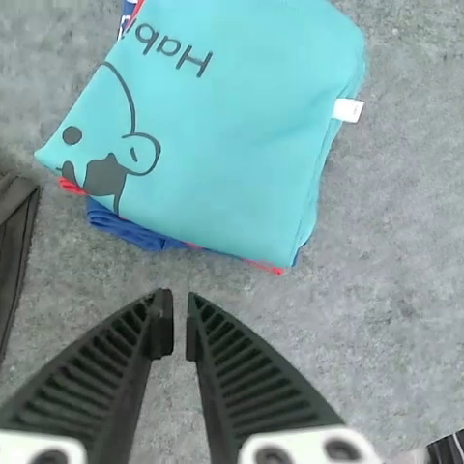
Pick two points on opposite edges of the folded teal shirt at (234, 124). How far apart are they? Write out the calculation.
Actual span ≈ 13.5 cm
Endpoints: (97, 68), (325, 161)
Span in pixels = √((325 - 97)² + (161 - 68)²) = 246 px
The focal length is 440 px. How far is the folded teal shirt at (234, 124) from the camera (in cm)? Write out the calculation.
Depth = focal length × actual span / span in pixels = 440 × 13.5 / 246 = 24.1 cm
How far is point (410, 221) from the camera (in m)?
0.333
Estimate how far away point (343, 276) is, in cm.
31.6
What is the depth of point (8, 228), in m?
0.267
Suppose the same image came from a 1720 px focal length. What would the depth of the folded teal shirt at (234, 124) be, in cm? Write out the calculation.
Depth = focal length × actual span / span in pixels = 1720 × 13.5 / 246 = 94.4 cm
